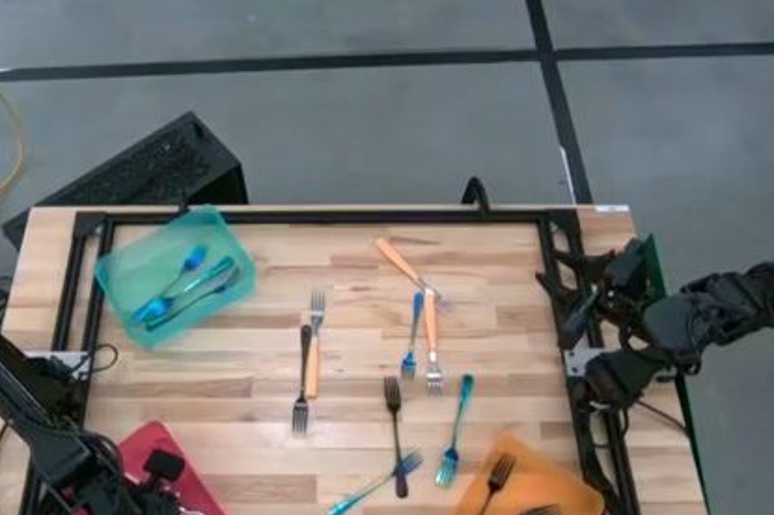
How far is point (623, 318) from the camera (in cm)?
76.4
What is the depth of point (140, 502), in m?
0.83
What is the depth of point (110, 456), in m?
0.77
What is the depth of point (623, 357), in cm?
90.6
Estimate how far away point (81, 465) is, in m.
0.74
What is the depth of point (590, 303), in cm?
79.6
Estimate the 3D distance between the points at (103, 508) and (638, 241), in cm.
77.8
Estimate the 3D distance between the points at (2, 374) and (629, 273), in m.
0.75
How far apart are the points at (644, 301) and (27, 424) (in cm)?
77.9
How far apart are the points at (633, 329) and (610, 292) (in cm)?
7.8
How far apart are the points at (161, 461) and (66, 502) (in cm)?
17.5
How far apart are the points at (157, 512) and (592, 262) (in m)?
0.69
